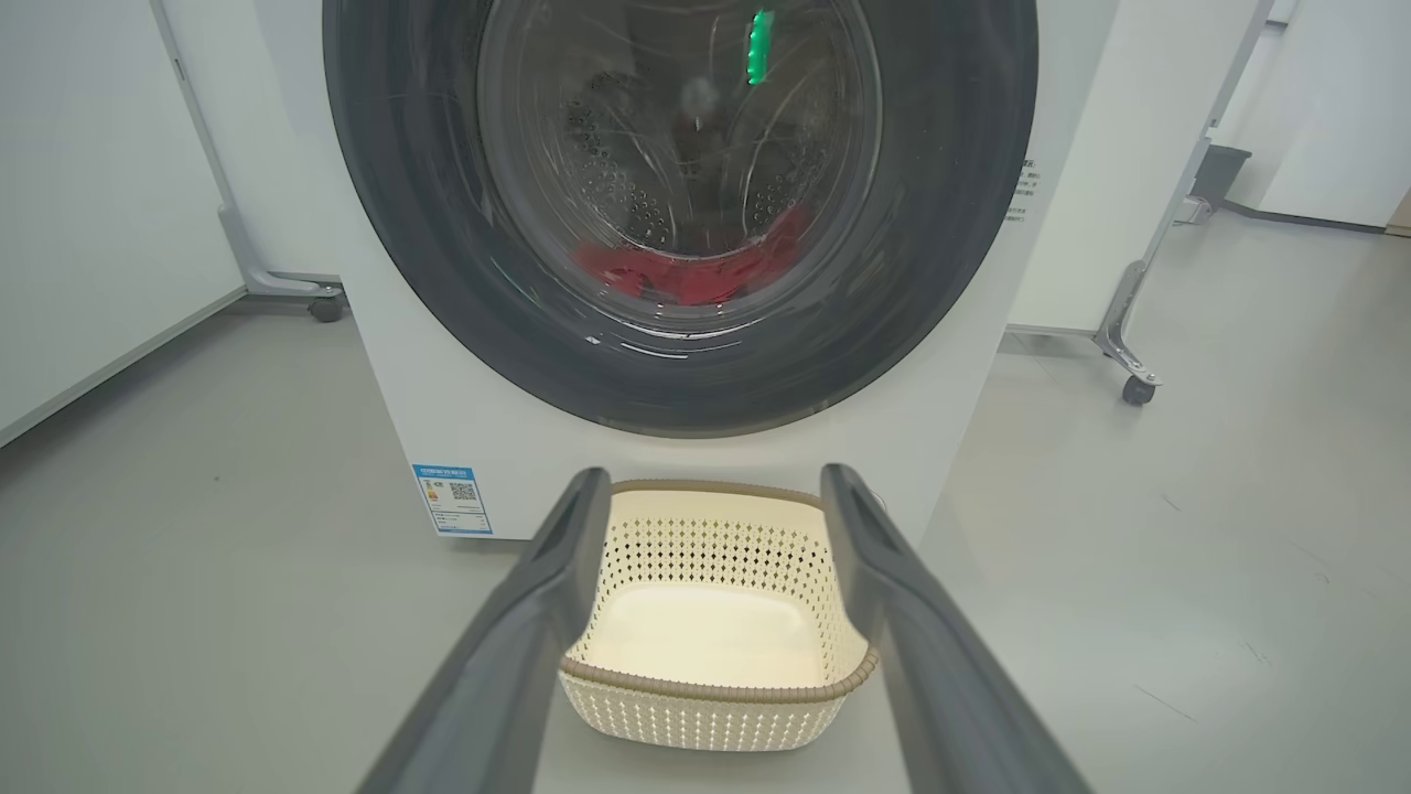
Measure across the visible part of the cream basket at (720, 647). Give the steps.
Real size ≈ 24.1 cm
Edges: (709, 749), (739, 486)
Size in pixels = √((739 − 709)² + (749 − 486)²) = 265 px
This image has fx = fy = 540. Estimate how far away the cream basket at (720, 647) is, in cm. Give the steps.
Distance from the camera = focal length × real size / size in pixels = 540 × 24.1 / 265 = 49.1 cm
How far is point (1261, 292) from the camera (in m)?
1.685
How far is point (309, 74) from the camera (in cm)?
37.3
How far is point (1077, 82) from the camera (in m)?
0.365
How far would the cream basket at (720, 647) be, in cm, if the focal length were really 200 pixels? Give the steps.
Distance from the camera = focal length × real size / size in pixels = 200 × 24.1 / 265 = 18.2 cm
